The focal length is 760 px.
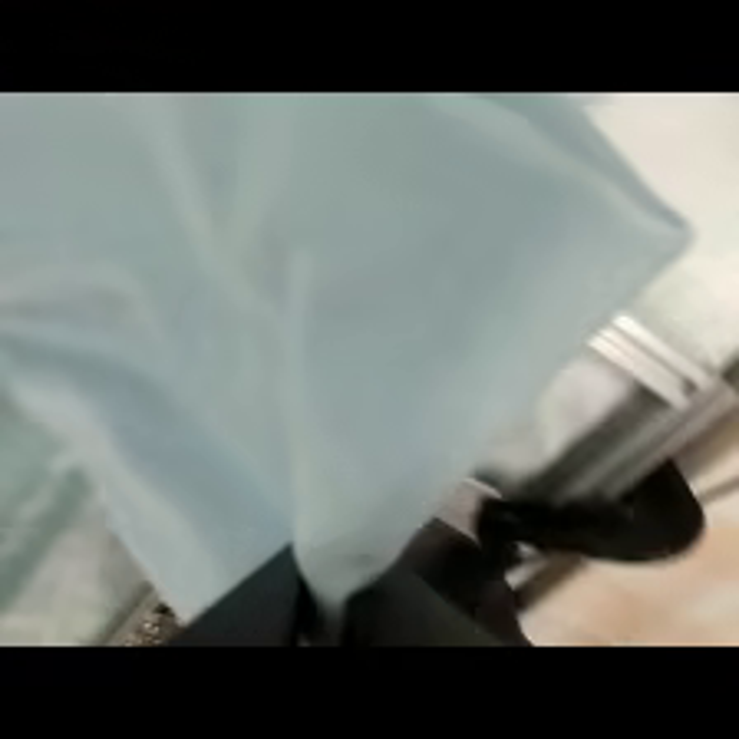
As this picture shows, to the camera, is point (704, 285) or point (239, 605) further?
point (704, 285)

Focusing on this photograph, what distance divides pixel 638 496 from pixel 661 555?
48mm

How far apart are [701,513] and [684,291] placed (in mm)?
148

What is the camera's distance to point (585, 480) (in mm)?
431

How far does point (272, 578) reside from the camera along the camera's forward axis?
162 millimetres

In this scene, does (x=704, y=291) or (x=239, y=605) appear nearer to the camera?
(x=239, y=605)

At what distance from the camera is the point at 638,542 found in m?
0.449

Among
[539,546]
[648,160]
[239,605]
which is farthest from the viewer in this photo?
[539,546]

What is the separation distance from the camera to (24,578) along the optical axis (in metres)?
0.440

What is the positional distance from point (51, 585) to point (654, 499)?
0.355m

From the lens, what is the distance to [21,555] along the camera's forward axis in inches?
16.96

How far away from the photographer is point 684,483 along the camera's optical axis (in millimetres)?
434

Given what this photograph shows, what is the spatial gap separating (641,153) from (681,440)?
166 mm

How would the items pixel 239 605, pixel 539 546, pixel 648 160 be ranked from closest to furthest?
pixel 239 605
pixel 648 160
pixel 539 546

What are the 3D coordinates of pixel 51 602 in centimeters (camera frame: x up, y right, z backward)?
(-11.4, -16.1, -45.1)

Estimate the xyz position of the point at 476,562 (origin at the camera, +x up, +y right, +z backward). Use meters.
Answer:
(-0.095, 0.097, -0.470)

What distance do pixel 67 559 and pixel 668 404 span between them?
1.126ft

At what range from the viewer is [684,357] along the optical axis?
1.268 ft

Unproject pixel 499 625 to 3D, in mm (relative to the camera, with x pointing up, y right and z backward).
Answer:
(-132, 110, -466)

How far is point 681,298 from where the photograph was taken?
1.208ft

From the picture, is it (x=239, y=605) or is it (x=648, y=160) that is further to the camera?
(x=648, y=160)

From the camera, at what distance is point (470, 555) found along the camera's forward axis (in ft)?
1.543

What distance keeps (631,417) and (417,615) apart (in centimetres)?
30.5
